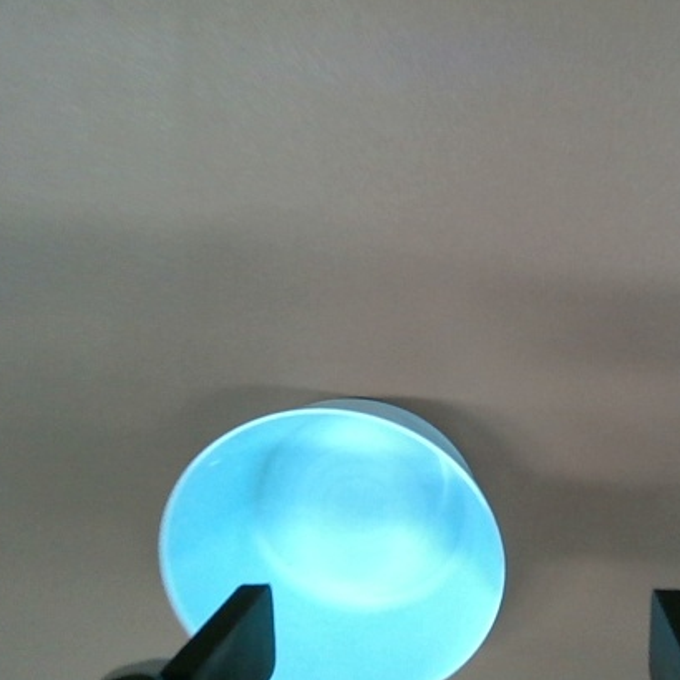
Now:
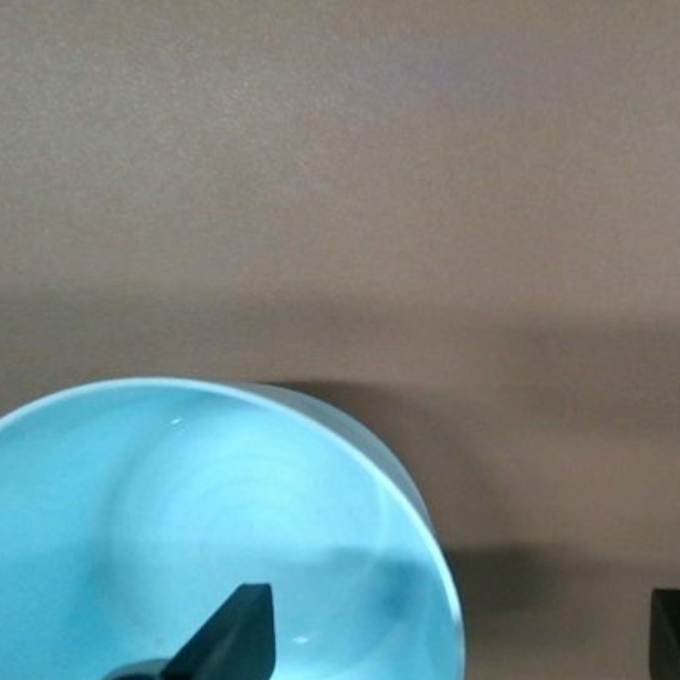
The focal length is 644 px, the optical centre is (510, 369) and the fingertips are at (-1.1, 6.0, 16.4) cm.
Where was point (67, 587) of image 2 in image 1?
[238, 526]
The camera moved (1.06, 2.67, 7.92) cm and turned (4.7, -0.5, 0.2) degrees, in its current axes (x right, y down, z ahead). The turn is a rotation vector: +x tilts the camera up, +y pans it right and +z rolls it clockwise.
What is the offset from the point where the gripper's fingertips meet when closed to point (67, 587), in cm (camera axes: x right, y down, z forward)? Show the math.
Match in image 1: (238, 526)
Lens distortion: small
Without the rotation = (238, 526) rotated by (-4.7, 0.5, -0.2) degrees = (239, 584)
Parallax in x = 239 − 67 = 172 px
Pixels from centre = 239 − 510 = -271 px
Depth = (focal length × move right − pixels from centre × move ahead) ÷ parallax = (644 × 1.06 − (-271) × 7.92) ÷ 172 = (682.64 − (-2146.32)) ÷ 172 = 2828.96 ÷ 172 = 16.4 cm
Right of the camera ≈ -11.4 cm
Down from the camera ≈ 5.7 cm
Offset = (right, down, depth) − fingertips = (-11.4, 5.7, 16.4) − (-1.1, 6.0, 16.4) = (-10.3, -0.3, 0.0) cm
Between the fingers? no
